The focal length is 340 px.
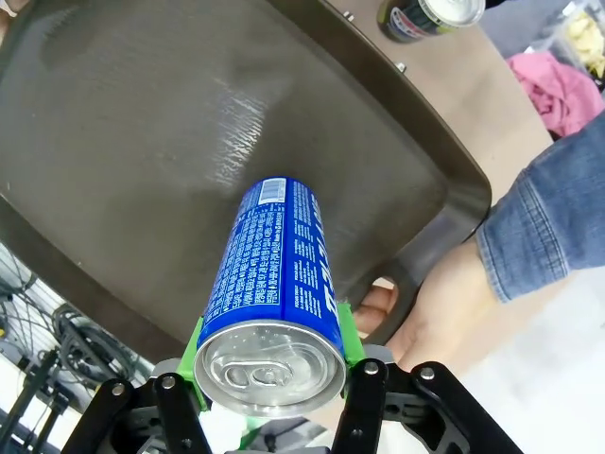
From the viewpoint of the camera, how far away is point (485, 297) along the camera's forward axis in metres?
0.20

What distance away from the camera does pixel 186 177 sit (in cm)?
22.7

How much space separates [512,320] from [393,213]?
42.7 centimetres

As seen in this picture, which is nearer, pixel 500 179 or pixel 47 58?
pixel 47 58

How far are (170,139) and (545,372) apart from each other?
5.504 feet

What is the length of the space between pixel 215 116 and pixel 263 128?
0.03 meters

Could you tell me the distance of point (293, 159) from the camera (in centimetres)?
22.6

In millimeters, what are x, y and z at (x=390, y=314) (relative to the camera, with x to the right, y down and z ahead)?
(65, 60, 249)

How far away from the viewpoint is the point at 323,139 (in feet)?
0.73

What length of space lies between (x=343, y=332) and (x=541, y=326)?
69.71 inches

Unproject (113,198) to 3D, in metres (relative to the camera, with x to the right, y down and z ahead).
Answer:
(-0.140, -0.026, 0.228)

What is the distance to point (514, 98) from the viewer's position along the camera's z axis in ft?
1.17

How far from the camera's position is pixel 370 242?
25.5 cm

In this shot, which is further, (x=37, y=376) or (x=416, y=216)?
(x=37, y=376)

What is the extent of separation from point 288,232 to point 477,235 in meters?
0.14

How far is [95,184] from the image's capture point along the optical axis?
222 mm

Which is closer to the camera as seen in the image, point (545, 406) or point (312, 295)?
point (312, 295)

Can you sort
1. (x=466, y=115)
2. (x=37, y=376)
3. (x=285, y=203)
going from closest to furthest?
(x=285, y=203)
(x=466, y=115)
(x=37, y=376)

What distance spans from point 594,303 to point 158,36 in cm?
181.5

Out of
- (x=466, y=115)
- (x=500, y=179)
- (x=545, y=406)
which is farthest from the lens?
(x=545, y=406)

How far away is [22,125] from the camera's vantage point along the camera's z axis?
19.3 cm

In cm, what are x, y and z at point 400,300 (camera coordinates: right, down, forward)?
(7.1, 4.9, 24.6)

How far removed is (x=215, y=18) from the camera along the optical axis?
0.18 metres
